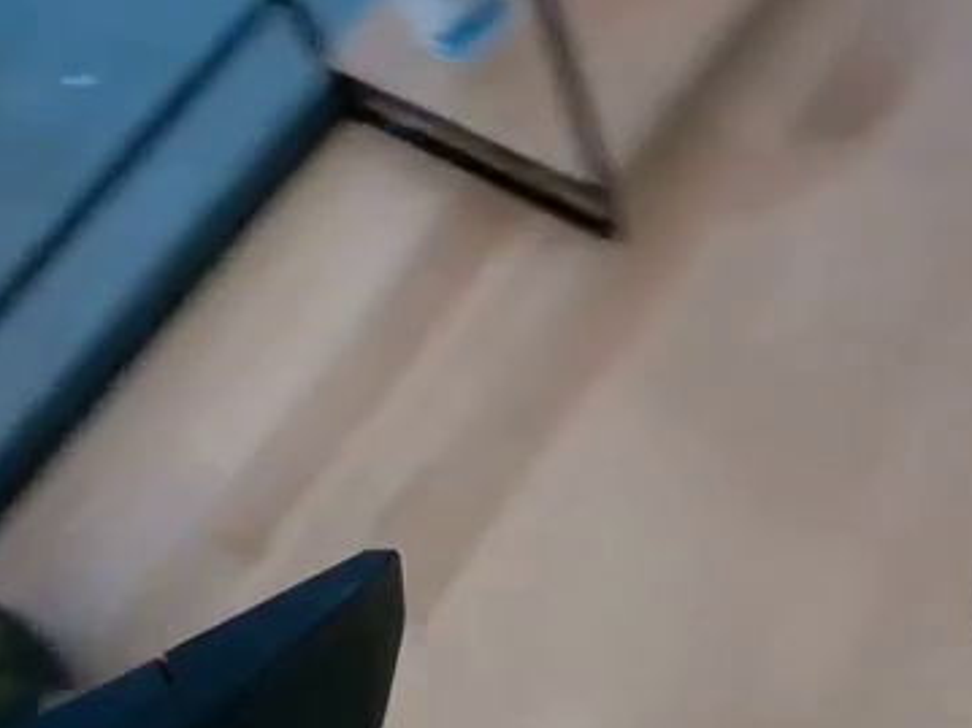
### How far do the fingertips need to slide left or right to match up with the white bottle?
left by 84 mm

### How far must you still advance to be level with the white bottle?
416 mm

### image from the wrist: is it up or down to get on the white bottle
up

